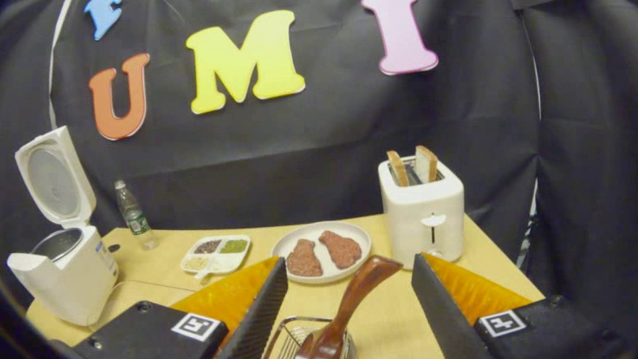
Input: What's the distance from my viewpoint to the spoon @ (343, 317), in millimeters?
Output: 187mm
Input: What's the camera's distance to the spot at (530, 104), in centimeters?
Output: 59.2cm
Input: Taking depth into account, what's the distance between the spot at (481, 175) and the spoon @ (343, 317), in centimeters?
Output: 72.7cm
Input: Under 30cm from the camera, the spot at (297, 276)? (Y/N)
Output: N
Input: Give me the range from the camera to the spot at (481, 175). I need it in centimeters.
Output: 70.4cm
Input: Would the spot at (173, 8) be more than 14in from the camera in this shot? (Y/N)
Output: Y
